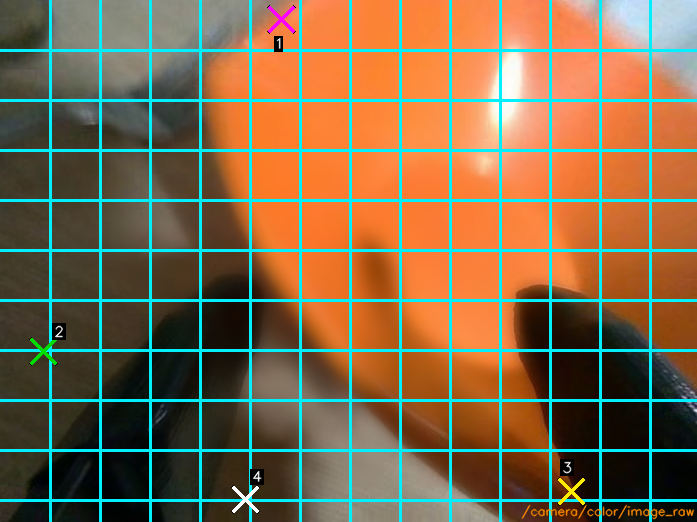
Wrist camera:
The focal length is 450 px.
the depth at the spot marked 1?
Around 11.5 centimetres.

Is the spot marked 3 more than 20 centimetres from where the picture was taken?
No.

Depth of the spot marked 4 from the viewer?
Around 10.1 centimetres.

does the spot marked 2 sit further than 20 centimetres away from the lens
No.

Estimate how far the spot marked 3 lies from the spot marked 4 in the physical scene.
Around 6.9 centimetres.

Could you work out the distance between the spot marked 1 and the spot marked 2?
Around 10.0 centimetres.

